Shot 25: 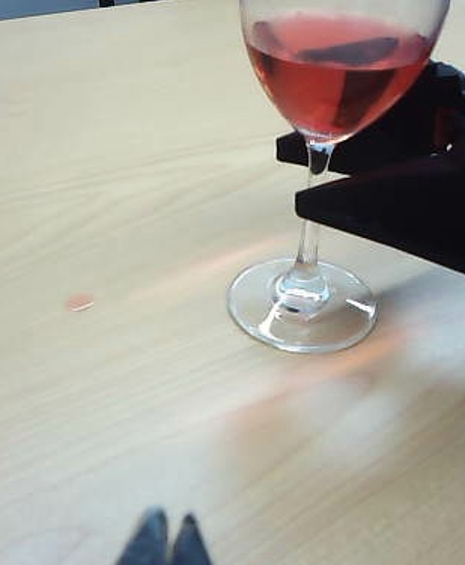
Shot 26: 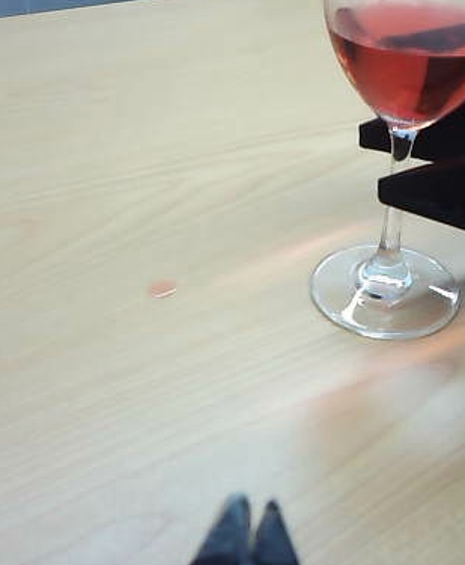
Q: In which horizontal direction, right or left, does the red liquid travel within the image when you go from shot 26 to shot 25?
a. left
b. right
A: a
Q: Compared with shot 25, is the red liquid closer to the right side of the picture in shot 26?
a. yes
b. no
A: a
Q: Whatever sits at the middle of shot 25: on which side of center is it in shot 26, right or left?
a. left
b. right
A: b
